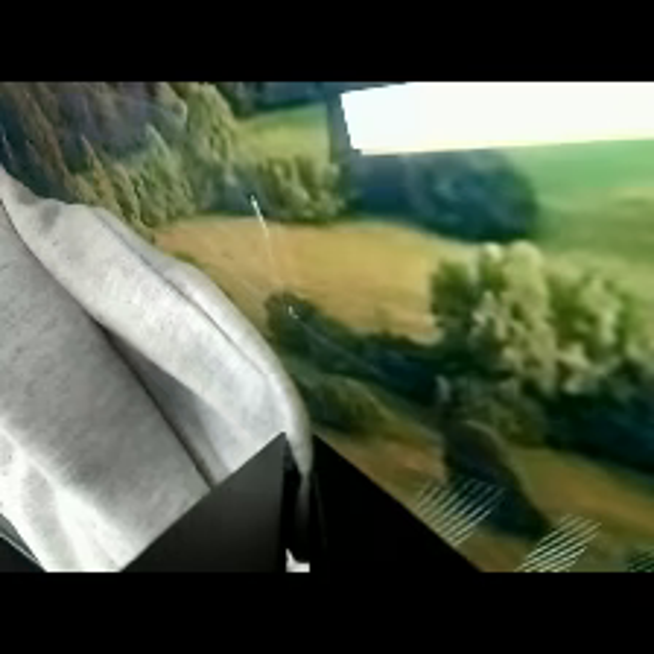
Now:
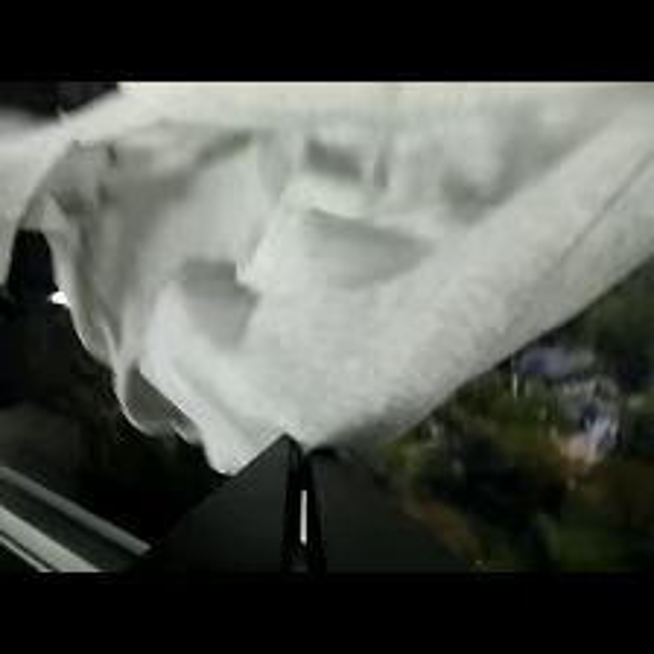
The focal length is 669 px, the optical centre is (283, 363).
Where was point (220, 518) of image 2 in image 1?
on the gripper
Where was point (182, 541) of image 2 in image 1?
on the gripper
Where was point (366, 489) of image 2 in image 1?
on the gripper
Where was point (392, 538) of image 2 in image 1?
on the gripper
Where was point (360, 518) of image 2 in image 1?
on the gripper
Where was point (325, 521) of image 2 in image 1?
on the gripper
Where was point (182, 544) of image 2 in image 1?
on the gripper
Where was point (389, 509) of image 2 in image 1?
on the gripper
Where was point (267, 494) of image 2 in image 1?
on the gripper
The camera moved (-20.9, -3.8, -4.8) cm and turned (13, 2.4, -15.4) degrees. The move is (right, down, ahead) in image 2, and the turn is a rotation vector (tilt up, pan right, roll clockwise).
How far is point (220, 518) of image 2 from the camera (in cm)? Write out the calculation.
Same point in image 1: it moves with the camera, so can't triangulate
Depth: about 11.5 cm
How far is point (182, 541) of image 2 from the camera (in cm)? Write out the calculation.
Same point in image 1: it moves with the camera, so can't triangulate
Depth: about 10.7 cm
